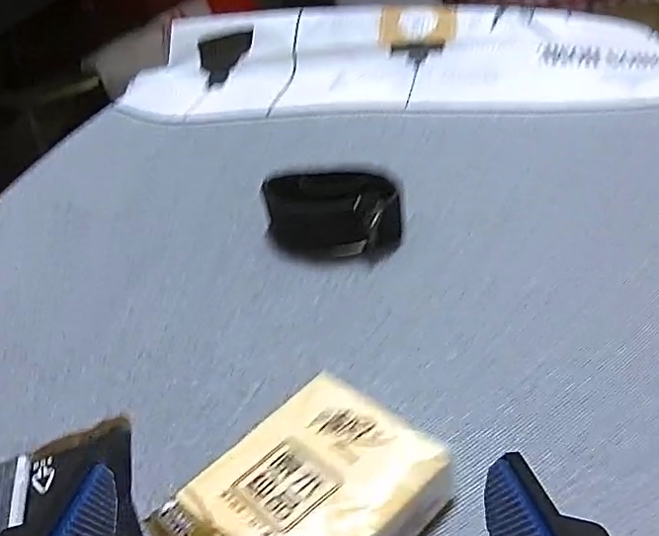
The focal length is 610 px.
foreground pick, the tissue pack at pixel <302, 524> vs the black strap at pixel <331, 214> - The tissue pack
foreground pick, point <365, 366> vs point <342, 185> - Point <365, 366>
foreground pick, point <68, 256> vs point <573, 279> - Point <573, 279>
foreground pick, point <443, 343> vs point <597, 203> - Point <443, 343>
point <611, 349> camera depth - 201 millimetres
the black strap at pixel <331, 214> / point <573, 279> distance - 105 millimetres
